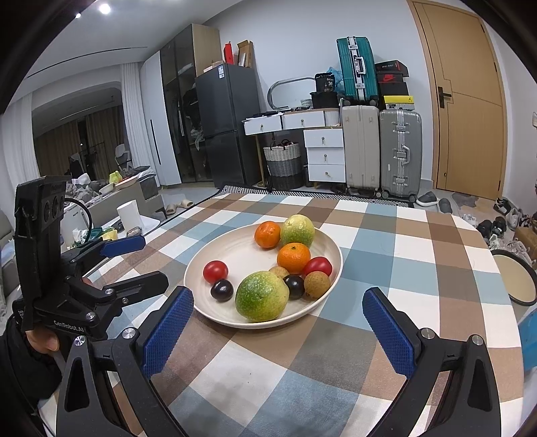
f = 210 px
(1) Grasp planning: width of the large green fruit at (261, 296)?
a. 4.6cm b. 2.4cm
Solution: a. 4.6cm
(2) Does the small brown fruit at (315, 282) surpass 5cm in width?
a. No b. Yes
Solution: a. No
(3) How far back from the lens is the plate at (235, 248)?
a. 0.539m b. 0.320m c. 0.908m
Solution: b. 0.320m
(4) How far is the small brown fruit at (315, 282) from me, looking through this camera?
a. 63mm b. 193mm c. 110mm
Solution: b. 193mm
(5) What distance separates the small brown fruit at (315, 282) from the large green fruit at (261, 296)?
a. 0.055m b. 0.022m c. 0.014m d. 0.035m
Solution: a. 0.055m
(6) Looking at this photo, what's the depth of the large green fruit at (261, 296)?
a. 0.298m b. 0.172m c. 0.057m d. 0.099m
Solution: b. 0.172m
